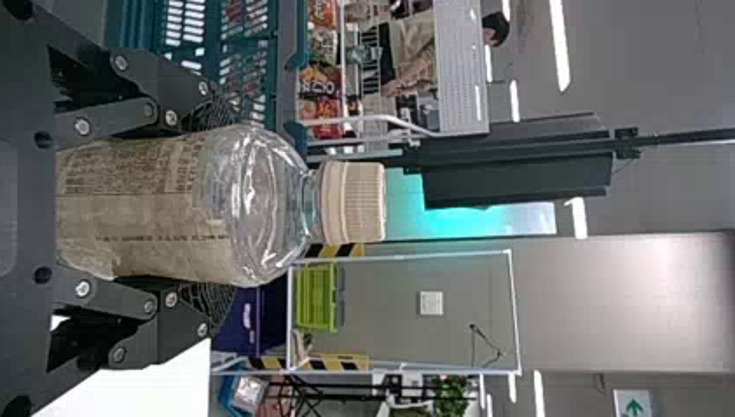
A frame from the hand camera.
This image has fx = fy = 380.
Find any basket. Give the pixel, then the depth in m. 250,60, 0.54 meters
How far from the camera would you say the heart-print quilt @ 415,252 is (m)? No heart-print quilt in this image
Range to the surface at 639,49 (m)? 2.77
